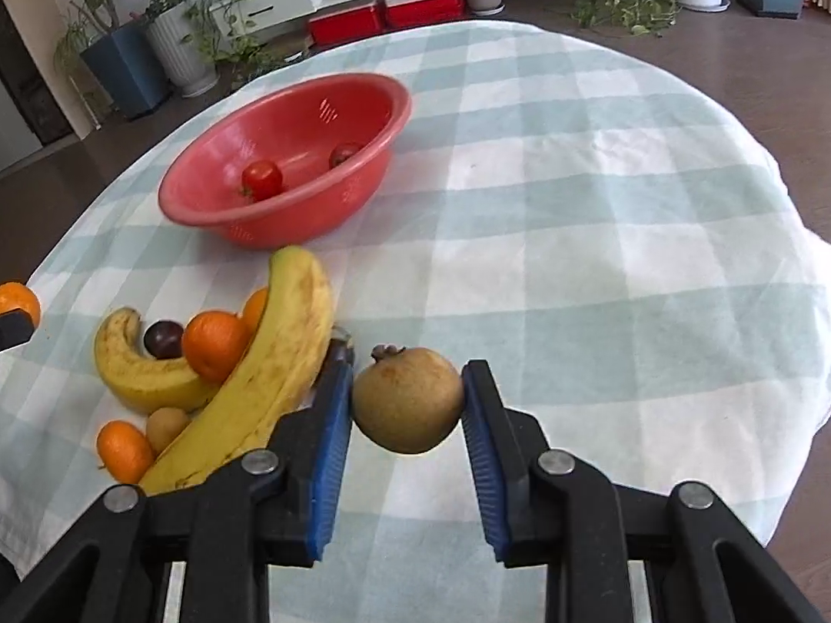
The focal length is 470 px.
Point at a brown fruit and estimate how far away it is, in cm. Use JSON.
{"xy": [404, 399], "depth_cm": 10.3}
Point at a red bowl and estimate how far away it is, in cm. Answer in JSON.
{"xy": [294, 129], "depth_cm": 39.8}
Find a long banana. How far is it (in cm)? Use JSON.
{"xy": [272, 379], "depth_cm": 19.0}
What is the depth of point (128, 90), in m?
2.212
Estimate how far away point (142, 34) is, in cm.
210.2
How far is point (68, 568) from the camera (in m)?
0.046
